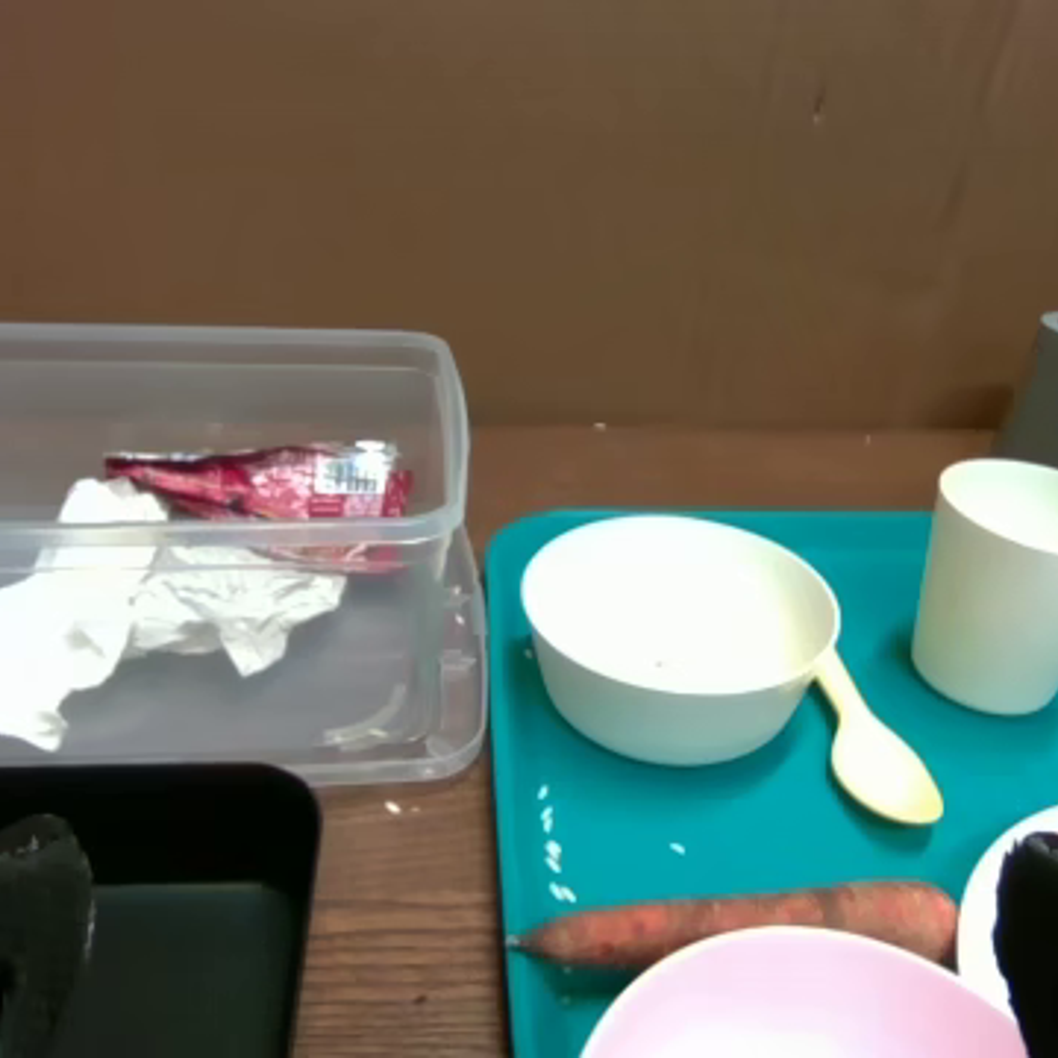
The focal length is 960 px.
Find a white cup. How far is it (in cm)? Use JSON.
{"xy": [1009, 630], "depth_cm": 35.6}
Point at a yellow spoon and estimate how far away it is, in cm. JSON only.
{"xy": [880, 768], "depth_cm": 33.8}
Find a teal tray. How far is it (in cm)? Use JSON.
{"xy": [730, 827], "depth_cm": 32.5}
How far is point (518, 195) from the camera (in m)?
0.555
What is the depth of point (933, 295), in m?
0.614
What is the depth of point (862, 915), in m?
0.266
